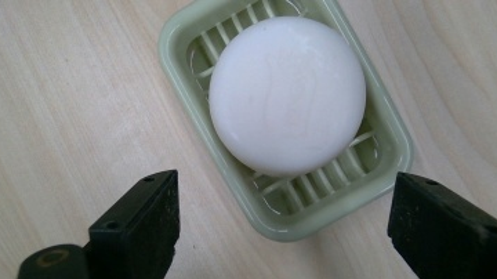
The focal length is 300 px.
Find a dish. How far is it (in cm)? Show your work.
Position in the image: (390, 138)
Edges: (205, 144), (366, 55)
Size in pixels = √((366 − 205)² + (144 − 55)²) = 184 px
Real size ≈ 8.5 cm
Distance = focal length × real size ÷ size in pixels = 300 × 8.5 ÷ 184 = 13.9 cm
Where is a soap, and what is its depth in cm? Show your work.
Position in the image: (287, 94)
Edges: (248, 28), (326, 164)
Size in pixels = √((326 − 248)² + (164 − 28)²) = 157 px
Real size ≈ 6.2 cm
Distance = focal length × real size ÷ size in pixels = 300 × 6.2 ÷ 157 = 11.8 cm
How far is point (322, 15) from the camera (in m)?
0.139
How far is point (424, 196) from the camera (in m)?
0.079
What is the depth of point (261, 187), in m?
0.153
